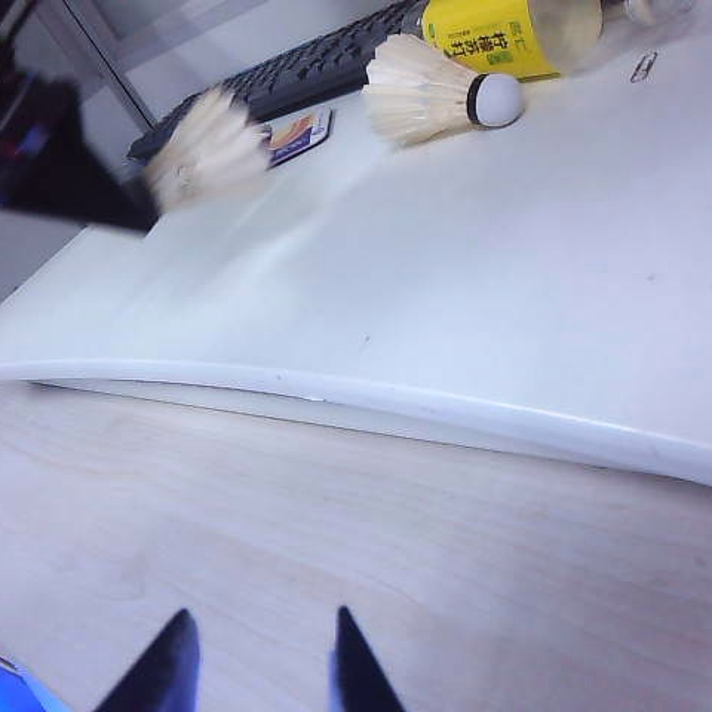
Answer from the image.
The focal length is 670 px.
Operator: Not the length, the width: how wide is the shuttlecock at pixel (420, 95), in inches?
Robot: I'd estimate 1.8 inches.
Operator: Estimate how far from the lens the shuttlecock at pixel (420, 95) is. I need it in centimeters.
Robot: Close to 38.1 centimeters.
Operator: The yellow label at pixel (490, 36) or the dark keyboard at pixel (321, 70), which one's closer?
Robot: The yellow label is nearer.
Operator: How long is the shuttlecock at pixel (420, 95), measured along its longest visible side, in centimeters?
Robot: 8.1 centimeters end to end.
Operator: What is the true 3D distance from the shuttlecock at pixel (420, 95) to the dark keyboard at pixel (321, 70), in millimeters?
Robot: I'd say 222 millimeters.
